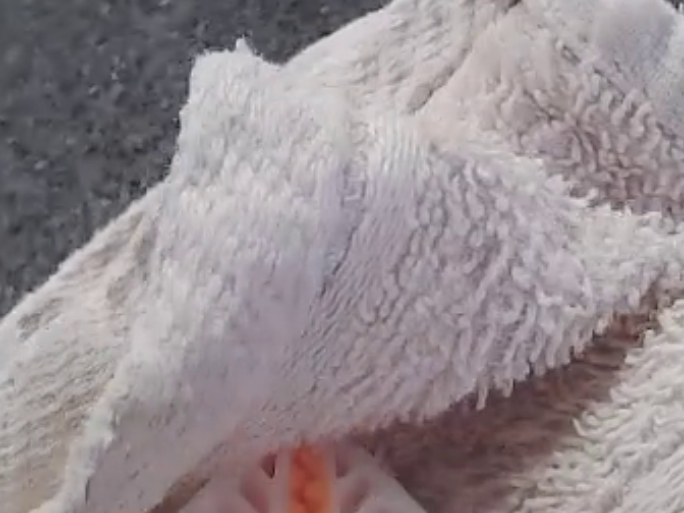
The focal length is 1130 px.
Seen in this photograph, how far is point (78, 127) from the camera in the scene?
0.664ft

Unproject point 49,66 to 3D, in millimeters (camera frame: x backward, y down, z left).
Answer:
(-217, -38, 58)

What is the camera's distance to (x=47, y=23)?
22.4cm

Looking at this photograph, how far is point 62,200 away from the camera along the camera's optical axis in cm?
19.5

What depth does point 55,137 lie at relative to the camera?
8.06 inches

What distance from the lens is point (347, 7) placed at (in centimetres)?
18.2

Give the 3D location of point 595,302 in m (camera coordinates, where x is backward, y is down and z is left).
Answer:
(-0.117, 0.005, -0.027)

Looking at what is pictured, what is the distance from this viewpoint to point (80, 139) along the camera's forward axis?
0.658ft

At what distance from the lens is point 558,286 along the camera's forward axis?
0.383 feet

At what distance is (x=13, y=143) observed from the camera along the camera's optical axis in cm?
21.1

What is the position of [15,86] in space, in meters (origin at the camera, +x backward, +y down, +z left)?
(-0.220, -0.035, 0.066)

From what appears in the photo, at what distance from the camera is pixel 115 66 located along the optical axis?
0.674 feet
